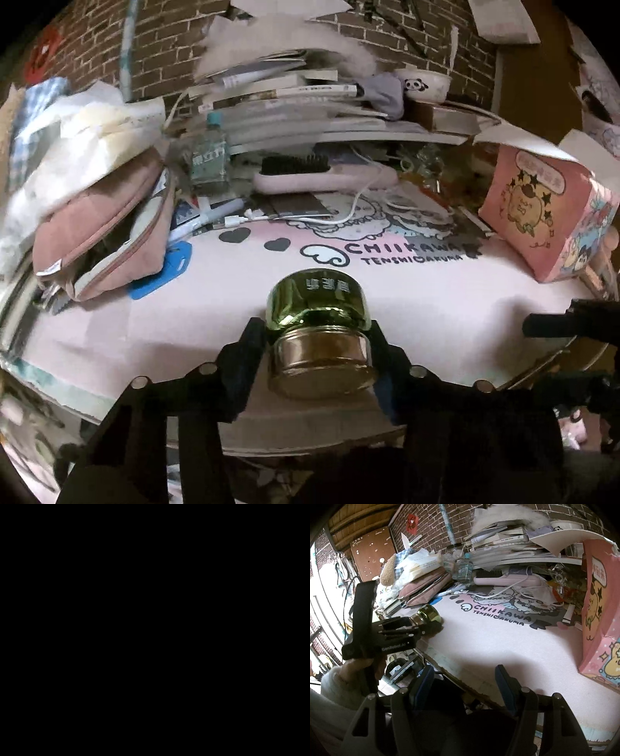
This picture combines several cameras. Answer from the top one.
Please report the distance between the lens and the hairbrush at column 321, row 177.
27.0 cm
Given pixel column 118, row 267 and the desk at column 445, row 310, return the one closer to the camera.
Pixel column 118, row 267
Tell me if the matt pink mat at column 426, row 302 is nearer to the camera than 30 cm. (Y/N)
Y
